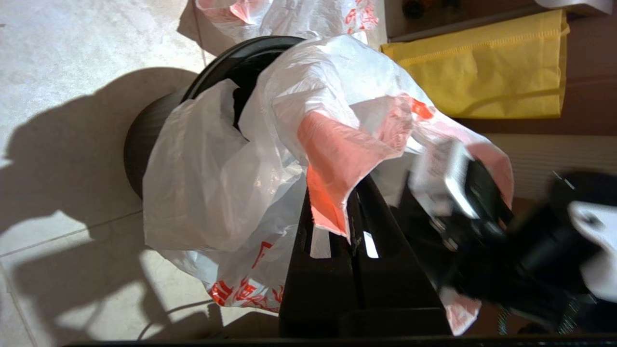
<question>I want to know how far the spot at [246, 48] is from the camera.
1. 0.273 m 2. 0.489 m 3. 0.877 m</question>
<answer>1.</answer>
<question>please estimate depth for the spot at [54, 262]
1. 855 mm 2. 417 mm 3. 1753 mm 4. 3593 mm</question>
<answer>2.</answer>
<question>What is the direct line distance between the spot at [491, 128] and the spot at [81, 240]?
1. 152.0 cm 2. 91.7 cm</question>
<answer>2.</answer>
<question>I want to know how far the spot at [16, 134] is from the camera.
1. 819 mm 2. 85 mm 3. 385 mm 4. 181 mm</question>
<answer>3.</answer>
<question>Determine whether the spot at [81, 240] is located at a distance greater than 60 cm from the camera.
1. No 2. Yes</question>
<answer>1.</answer>
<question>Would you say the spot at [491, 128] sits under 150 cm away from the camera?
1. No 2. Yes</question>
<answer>2.</answer>
